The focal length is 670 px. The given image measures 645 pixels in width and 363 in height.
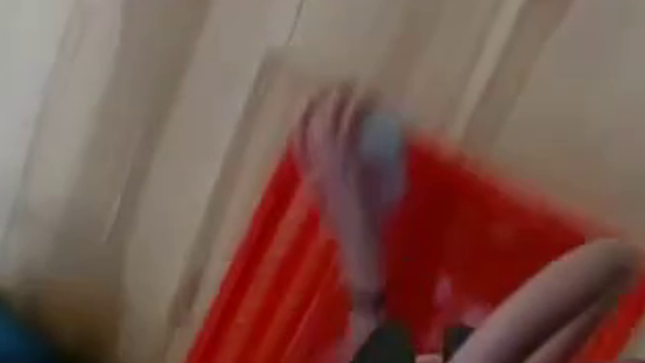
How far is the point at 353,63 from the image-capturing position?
0.892 feet

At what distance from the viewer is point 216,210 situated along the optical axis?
11.62 inches

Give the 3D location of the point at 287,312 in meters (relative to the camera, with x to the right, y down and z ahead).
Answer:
(-0.013, 0.048, 0.243)

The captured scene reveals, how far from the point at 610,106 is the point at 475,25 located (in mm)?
58

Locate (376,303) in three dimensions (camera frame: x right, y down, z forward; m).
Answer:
(0.019, 0.043, 0.232)

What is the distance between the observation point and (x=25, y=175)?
332mm

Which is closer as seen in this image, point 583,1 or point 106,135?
point 583,1

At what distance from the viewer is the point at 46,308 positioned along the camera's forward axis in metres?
0.33

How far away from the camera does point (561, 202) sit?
243 millimetres

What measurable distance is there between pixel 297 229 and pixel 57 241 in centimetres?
14.9

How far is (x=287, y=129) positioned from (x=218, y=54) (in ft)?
0.15

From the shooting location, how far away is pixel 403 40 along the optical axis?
264 mm

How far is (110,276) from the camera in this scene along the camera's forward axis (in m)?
0.32

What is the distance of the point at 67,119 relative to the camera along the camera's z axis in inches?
12.70

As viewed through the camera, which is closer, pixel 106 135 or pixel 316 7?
pixel 316 7

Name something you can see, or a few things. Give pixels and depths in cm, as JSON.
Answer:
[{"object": "red basket", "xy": [312, 310], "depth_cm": 24.2}]

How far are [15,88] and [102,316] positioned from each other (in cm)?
11.7

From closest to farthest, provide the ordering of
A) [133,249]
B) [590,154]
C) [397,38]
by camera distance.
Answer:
[590,154] < [397,38] < [133,249]
